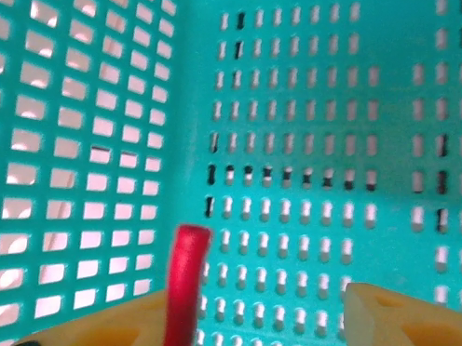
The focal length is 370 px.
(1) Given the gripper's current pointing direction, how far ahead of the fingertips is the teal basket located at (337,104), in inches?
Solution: About 3.5 in
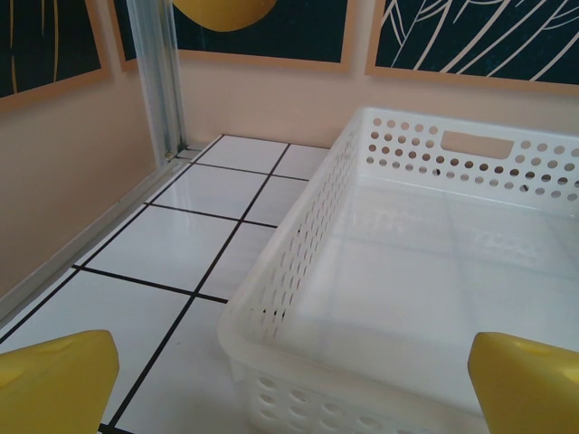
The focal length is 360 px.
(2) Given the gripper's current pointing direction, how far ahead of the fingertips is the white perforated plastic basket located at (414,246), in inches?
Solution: About 8.1 in
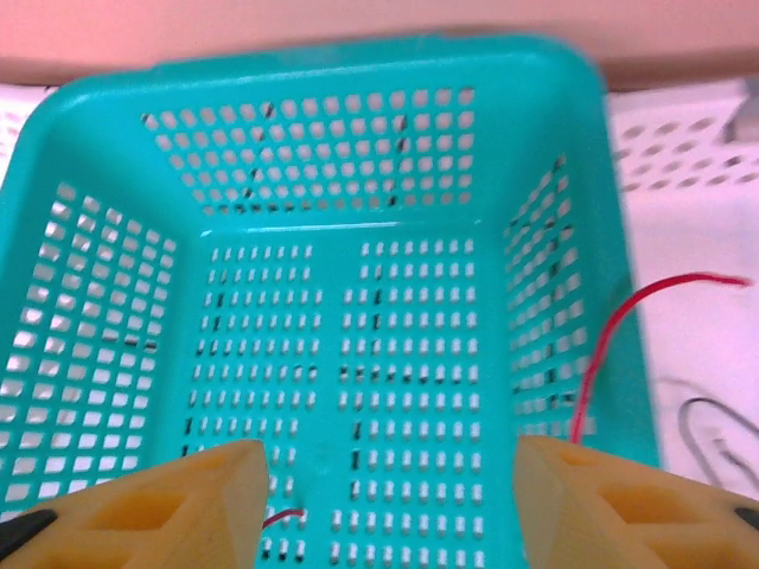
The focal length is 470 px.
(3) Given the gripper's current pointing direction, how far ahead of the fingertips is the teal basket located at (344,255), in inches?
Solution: About 7.8 in
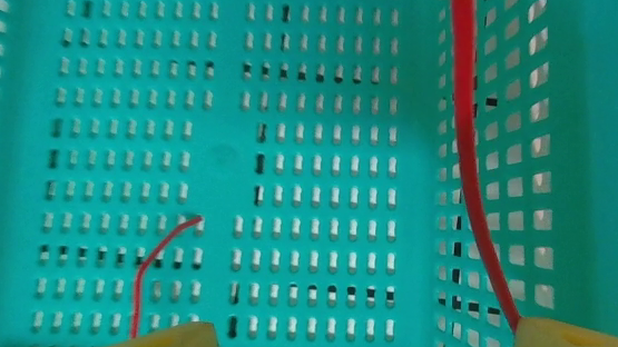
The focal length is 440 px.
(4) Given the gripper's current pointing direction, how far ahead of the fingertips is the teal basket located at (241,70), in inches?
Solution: About 5.8 in
